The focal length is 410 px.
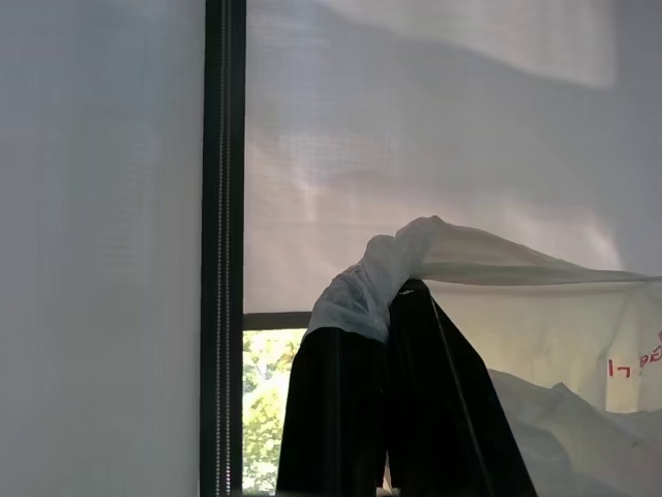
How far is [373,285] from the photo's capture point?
81 millimetres

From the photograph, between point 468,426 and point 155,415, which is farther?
point 155,415

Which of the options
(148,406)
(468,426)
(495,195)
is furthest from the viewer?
(495,195)

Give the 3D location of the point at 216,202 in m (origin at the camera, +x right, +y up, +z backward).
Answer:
(-0.172, 0.075, -0.620)

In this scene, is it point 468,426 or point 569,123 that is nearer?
point 468,426

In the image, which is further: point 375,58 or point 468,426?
point 375,58

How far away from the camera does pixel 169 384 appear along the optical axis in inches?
22.03

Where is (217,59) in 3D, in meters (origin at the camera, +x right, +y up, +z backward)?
(-0.177, 0.303, -0.636)

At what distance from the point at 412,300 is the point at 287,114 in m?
0.675

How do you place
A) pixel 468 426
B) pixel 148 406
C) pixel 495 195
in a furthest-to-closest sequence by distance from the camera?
1. pixel 495 195
2. pixel 148 406
3. pixel 468 426

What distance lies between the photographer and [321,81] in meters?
0.711

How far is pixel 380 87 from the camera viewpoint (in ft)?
2.405

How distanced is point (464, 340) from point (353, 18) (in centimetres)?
78.2

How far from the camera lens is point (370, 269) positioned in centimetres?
8.3

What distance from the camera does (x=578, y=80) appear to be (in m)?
0.805

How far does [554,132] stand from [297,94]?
509 mm

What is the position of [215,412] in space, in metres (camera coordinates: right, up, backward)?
(-0.161, -0.227, -0.570)

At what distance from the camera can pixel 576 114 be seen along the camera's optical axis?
0.801 meters

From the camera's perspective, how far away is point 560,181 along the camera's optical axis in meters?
0.791

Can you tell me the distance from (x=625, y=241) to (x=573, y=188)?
14.9 centimetres

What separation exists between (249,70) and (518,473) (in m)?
0.733

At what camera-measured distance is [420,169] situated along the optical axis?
747 millimetres

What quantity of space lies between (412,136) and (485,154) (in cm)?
15.1
